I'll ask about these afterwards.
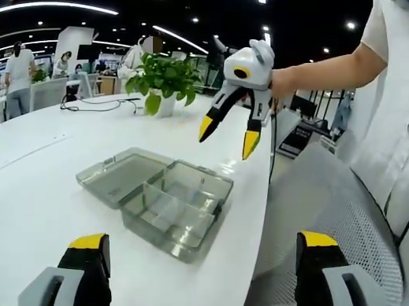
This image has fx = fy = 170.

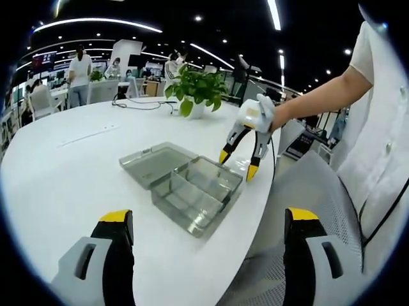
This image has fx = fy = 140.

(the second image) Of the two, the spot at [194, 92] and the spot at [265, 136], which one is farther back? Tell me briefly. The spot at [194, 92] is deeper.
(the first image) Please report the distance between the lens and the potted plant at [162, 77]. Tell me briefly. About 25.1 in.
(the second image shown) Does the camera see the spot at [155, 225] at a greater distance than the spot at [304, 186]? no
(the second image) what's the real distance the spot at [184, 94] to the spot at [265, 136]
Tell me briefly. Roughly 20.8 in in a straight line.
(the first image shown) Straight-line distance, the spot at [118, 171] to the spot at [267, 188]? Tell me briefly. They're about 13.2 in apart.
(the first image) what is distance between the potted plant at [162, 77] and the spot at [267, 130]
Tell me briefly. Just about 28.0 in.
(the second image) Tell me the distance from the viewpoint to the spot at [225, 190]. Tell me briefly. It's 12.0 in away.
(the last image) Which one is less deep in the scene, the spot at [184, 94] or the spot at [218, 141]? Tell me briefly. The spot at [218, 141] is closer.
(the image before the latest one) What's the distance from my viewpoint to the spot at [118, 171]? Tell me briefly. Somewhere near 11.0 in.
